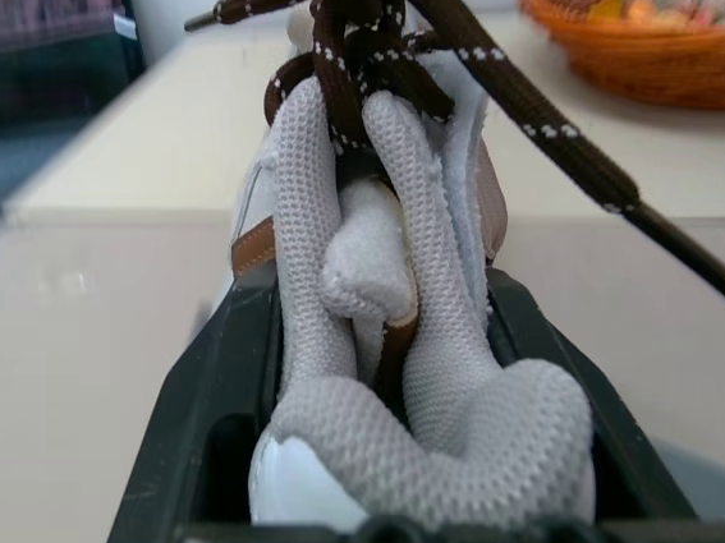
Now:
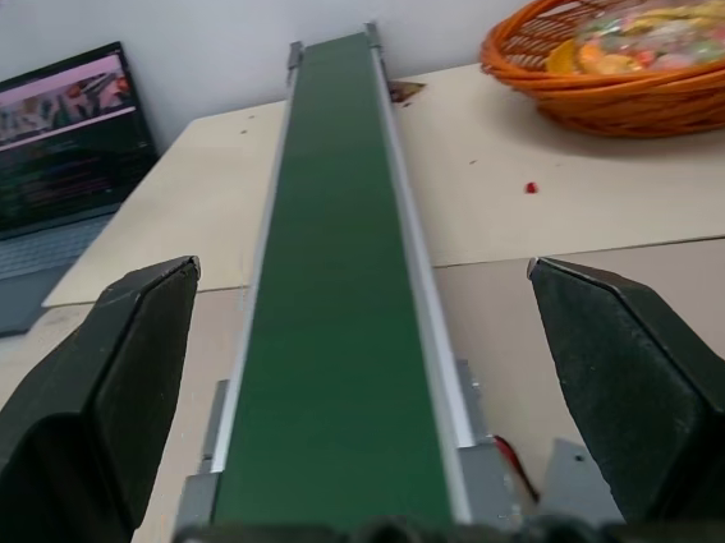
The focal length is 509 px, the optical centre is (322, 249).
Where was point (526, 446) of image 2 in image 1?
hidden
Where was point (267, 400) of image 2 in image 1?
hidden
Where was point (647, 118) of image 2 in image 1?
[698, 84]
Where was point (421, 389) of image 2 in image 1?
hidden
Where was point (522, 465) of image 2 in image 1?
hidden
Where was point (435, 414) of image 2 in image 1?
hidden
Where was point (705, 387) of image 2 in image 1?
on the gripper
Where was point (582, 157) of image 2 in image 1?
[617, 121]
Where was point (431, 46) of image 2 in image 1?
out of view
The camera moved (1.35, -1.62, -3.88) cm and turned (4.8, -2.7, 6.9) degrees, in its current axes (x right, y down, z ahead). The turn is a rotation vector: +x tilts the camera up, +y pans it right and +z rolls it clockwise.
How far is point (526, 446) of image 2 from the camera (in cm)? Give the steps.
In image 1: hidden, so can't triangulate
Depth by eye ≈ 22.9 cm
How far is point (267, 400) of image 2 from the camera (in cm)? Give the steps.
In image 1: hidden, so can't triangulate
Depth by eye ≈ 20.1 cm
